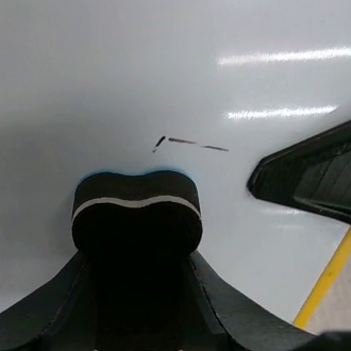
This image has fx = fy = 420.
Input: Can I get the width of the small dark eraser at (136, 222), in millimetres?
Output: 24 millimetres
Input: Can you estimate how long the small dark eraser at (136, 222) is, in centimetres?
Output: 3.9 centimetres
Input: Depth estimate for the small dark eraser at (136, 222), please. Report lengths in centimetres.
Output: 12.6 centimetres
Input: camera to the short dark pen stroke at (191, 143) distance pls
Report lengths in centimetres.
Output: 12.4 centimetres
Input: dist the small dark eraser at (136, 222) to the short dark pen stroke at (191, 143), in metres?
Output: 0.029 metres
